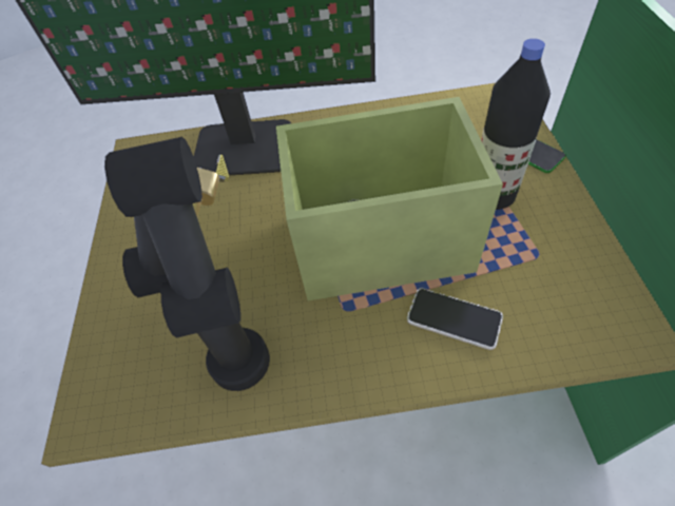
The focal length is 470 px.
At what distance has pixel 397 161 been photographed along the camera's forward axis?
83.5 centimetres

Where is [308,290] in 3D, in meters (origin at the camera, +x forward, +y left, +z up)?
(0.785, 0.049, -0.063)

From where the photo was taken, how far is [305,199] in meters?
0.879

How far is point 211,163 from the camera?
1.027 meters

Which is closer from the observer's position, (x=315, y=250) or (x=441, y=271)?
(x=315, y=250)

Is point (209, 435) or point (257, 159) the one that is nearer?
point (209, 435)

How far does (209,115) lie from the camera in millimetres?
2395

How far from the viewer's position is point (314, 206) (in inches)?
35.30

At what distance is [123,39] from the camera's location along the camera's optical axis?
2.770ft

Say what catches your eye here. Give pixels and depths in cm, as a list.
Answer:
- phone [456,318]: 76.0 cm
- monitor [208,58]: 87.6 cm
- bottle [516,118]: 72.5 cm

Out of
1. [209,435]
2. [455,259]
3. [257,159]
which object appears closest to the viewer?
[209,435]

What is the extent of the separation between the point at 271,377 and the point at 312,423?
96 millimetres

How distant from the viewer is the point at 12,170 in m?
2.268

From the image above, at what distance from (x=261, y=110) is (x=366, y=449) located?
5.631 feet

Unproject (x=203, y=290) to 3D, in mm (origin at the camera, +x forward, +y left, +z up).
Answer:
(562, 162, -45)

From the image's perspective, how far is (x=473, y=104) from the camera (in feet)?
3.567

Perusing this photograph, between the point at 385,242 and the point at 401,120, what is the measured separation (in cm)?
21.0

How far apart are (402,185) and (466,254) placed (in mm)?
197
